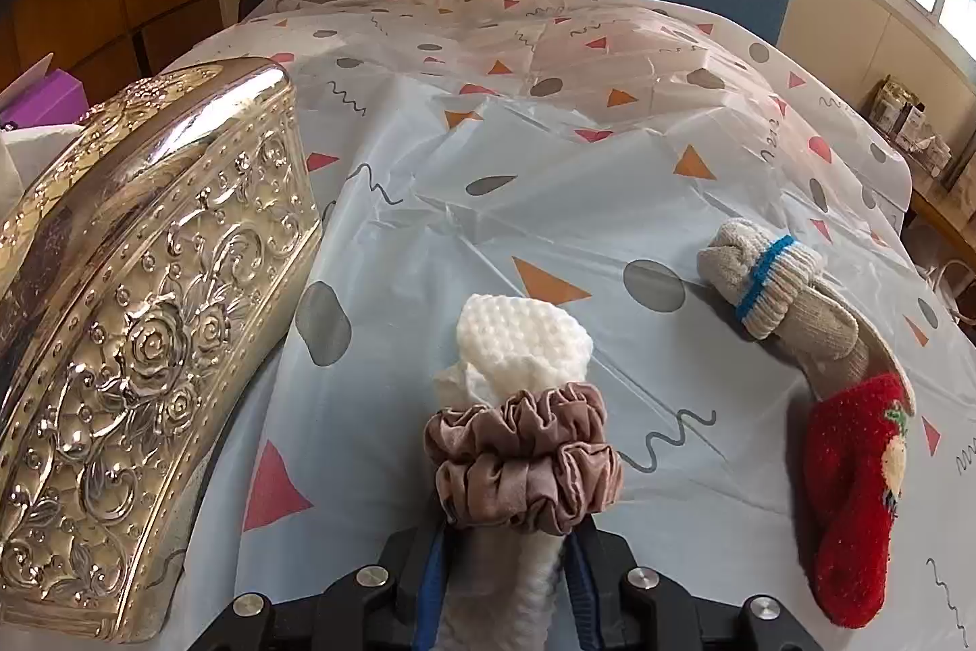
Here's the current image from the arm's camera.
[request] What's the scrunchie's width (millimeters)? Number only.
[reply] 44
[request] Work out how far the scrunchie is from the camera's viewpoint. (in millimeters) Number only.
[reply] 97
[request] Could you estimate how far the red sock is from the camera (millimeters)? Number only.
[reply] 112
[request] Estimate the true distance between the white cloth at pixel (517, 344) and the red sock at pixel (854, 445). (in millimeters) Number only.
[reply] 131
